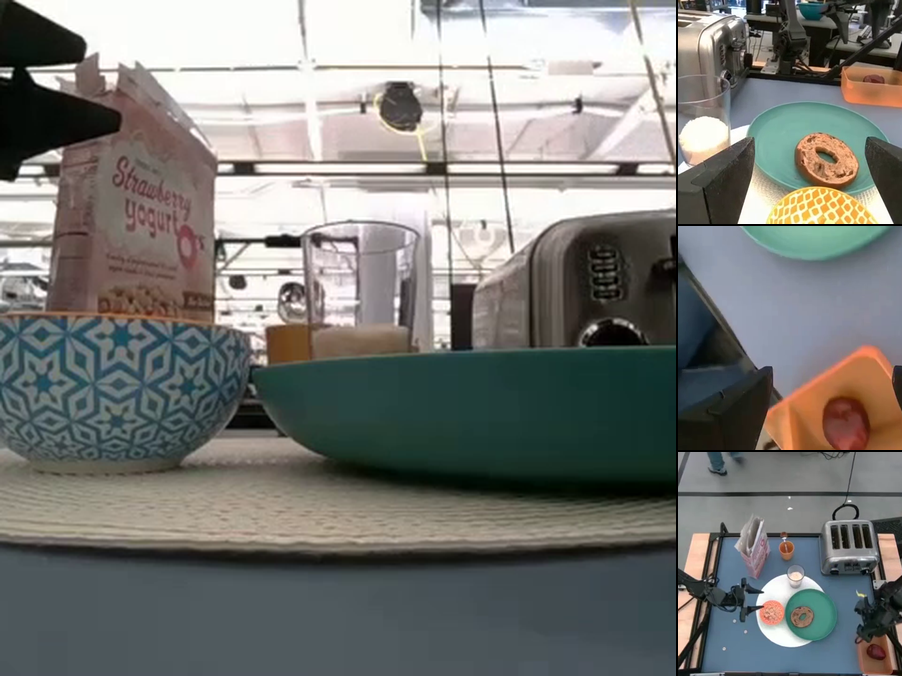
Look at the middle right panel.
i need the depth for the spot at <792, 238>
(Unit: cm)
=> 23.9 cm
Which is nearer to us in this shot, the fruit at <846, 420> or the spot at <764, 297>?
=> the fruit at <846, 420>
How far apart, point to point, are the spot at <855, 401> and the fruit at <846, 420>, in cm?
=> 3.4 cm
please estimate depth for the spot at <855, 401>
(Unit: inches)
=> 10.5 in
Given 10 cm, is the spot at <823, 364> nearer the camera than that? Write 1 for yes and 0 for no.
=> 0
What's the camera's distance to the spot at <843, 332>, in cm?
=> 26.8 cm
